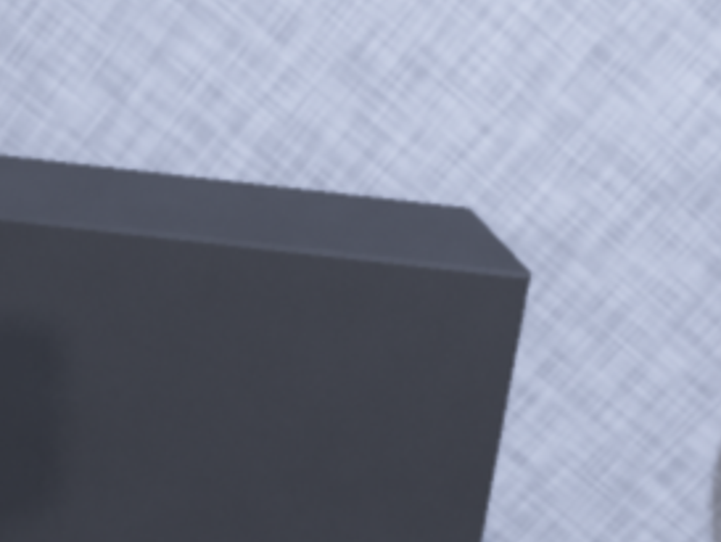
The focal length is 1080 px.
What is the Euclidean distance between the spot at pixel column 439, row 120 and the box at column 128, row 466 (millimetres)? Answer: around 92 millimetres
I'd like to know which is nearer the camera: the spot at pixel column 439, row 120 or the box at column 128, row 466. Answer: the box at column 128, row 466
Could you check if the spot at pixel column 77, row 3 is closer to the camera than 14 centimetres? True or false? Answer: false
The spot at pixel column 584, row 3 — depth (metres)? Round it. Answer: around 0.21 metres
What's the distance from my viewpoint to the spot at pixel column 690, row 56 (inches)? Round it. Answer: around 8 inches
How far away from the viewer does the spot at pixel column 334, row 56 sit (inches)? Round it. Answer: around 8 inches
